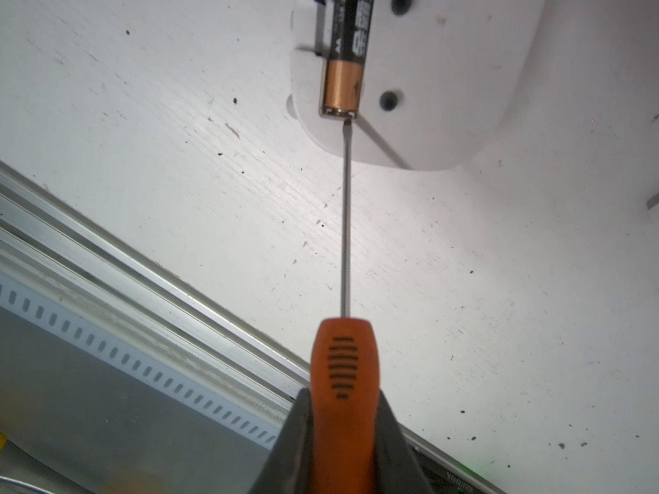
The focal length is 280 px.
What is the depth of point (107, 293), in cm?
22.8
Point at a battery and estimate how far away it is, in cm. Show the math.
Location: (355, 40)
Edge pixels: (329, 55), (365, 59)
Size in pixels = sqrt((365 - 329)^2 + (59 - 55)^2) = 36 px
Physical size ≈ 1.4 cm
Depth = focal length * physical size / size in pixels = 280 * 1.4 / 36 = 10.9 cm
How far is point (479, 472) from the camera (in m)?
0.304
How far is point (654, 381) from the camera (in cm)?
22.2
